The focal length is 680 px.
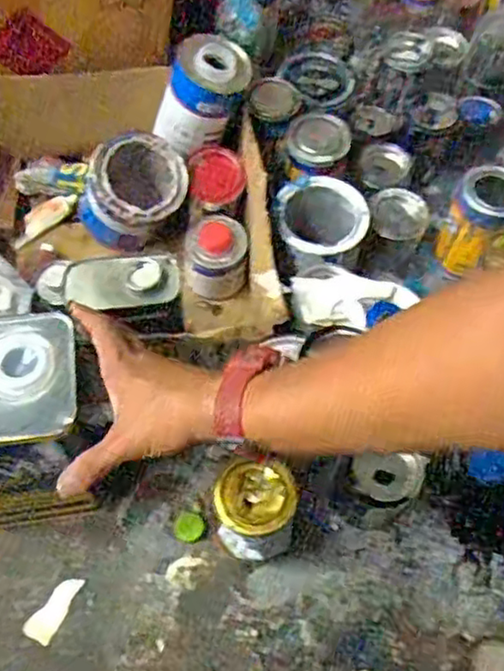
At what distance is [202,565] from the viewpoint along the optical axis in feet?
2.288

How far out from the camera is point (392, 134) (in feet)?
2.792

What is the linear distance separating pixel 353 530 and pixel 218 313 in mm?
295

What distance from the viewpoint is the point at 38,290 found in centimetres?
69.7

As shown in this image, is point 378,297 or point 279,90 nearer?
point 378,297

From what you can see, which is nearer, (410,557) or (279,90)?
(410,557)

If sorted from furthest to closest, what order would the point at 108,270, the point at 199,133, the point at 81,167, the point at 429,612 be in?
the point at 81,167 → the point at 199,133 → the point at 429,612 → the point at 108,270

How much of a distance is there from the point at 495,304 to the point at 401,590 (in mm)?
456

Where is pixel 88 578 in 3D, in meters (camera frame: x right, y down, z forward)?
(-0.164, 0.243, 0.682)

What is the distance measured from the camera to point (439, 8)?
3.364 feet

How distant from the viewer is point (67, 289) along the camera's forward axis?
2.082 feet

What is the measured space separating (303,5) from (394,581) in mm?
836

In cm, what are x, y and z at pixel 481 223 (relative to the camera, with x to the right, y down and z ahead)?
(25.3, -12.4, 75.7)

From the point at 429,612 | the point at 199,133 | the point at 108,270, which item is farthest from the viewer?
the point at 199,133

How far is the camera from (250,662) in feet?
2.157

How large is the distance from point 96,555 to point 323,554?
0.232m

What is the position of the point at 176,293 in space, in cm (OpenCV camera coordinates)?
(-7.1, -3.9, 63.0)

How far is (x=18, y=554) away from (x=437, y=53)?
31.96 inches

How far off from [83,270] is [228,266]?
198 mm

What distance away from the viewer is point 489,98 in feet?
3.017

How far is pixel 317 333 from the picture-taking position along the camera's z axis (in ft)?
2.195

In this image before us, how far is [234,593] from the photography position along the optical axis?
685 mm
